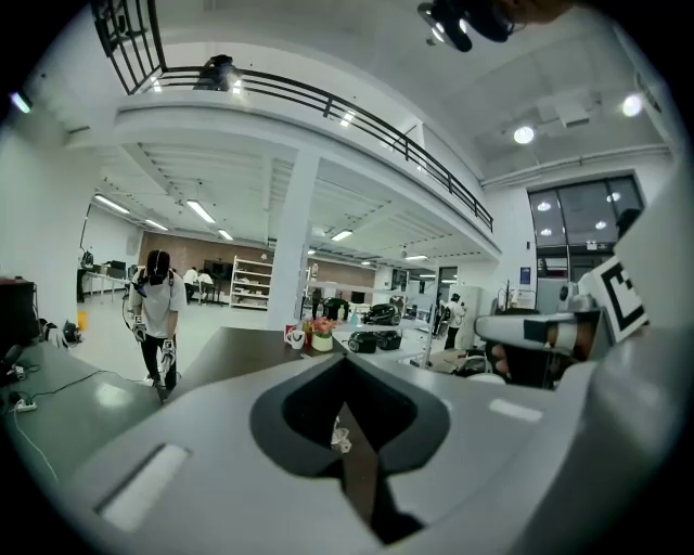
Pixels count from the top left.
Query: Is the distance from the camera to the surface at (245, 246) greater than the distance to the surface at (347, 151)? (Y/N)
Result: Y
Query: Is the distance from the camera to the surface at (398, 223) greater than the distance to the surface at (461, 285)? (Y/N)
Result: N
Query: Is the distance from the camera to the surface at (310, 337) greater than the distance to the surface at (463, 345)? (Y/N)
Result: N
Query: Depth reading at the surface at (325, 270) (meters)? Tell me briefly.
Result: 5.31 metres, roughly.
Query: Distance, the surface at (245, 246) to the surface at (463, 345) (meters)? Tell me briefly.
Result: About 6.95 metres.
